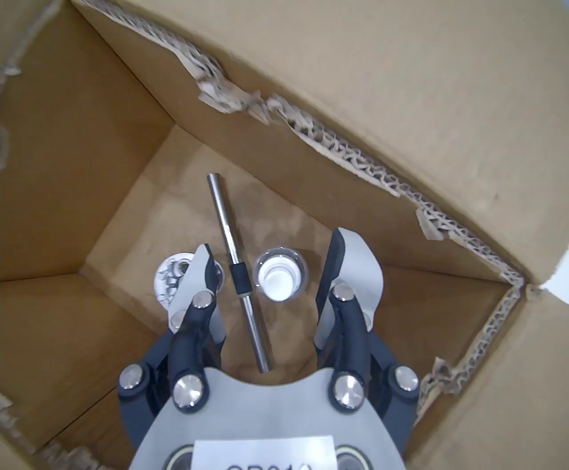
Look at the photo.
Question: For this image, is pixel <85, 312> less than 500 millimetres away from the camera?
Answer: Yes.

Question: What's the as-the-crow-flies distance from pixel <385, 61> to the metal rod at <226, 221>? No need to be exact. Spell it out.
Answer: One hundred ninety-one millimetres.

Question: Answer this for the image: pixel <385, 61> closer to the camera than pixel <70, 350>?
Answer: Yes.

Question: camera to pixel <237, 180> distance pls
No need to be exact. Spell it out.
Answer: Two hundred forty-nine millimetres.

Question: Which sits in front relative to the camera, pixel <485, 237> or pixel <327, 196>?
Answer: Pixel <485, 237>.

